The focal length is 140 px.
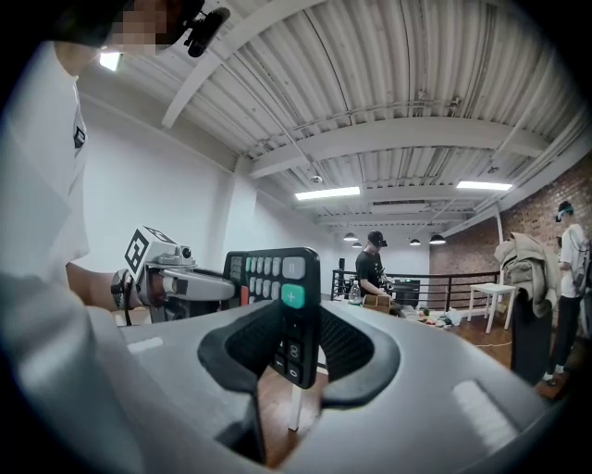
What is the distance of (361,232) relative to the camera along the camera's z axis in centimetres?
552.5

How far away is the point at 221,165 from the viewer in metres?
2.172

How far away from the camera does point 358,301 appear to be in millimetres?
964

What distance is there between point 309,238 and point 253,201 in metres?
3.028

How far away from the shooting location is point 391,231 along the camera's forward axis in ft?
18.146

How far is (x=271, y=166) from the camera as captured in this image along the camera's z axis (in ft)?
7.256

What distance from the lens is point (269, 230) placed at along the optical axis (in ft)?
11.693

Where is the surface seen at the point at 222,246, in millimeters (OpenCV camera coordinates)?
(-1248, 206, 2110)

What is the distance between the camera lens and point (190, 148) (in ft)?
5.464

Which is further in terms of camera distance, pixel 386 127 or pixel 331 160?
pixel 331 160

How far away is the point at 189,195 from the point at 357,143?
2.558 m

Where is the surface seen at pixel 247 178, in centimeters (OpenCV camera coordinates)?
(-99.8, -108.4, 251.4)

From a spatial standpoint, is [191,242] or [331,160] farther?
[331,160]

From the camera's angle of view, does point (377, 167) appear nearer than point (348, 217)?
Yes

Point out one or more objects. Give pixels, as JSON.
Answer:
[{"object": "keypad", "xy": [278, 277]}]

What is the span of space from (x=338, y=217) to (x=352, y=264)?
202.0 cm

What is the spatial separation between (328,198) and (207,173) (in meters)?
2.948

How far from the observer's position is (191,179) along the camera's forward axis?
1.834 metres
